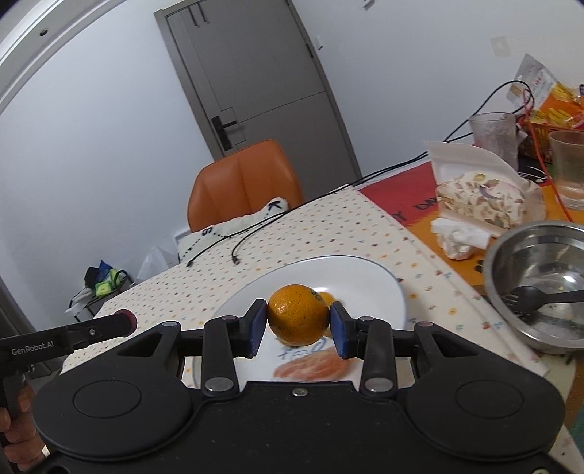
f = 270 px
<question>Need to know how much deeper pixel (299, 134) is than the steel bowl @ (511, 263).
1) 0.39 meters
2) 0.77 meters
3) 1.50 meters
4) 0.20 meters</question>
<answer>3)</answer>
<question>In this picture, how far from the camera is the orange @ (298, 315)?
1) 0.07 meters
2) 0.13 meters</question>
<answer>2)</answer>
<question>From this vantage point, how far off is pixel (76, 209)?
1) 1.52 meters
2) 2.71 meters</question>
<answer>1)</answer>
<question>Range to pixel (383, 352)?
1) 0.04 meters
2) 0.07 meters</question>
<answer>2)</answer>
<question>What's the straight distance from pixel (230, 51) over to the steel bowl @ (511, 263)?
1) 1.83 meters
2) 0.92 meters</question>
<answer>1)</answer>
<question>How far would I have to move to get from pixel (76, 209) to the orange @ (298, 315) in a straight line?
1) 2.20 meters
2) 1.28 meters</question>
<answer>1)</answer>
<question>I need to know if pixel (124, 225) is closer than 1 meter to the camera.
1) Yes
2) No</question>
<answer>2)</answer>
<question>Which is farther from the spot the photo was taken from, pixel (194, 215) or pixel (230, 84)?
1) pixel (230, 84)
2) pixel (194, 215)</question>
<answer>1)</answer>
